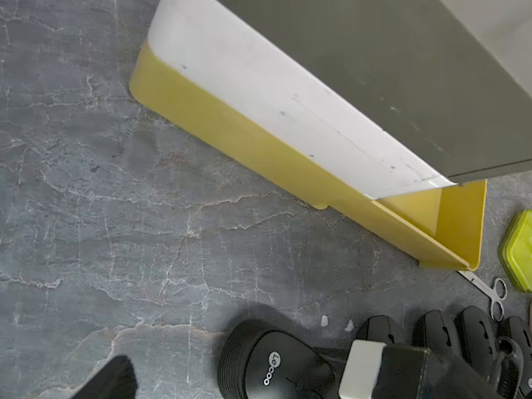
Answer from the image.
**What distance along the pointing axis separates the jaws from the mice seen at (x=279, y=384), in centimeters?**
10.7 cm or so.

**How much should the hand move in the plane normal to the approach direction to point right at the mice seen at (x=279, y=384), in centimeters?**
Shift 0.2 cm left and 16.0 cm down.

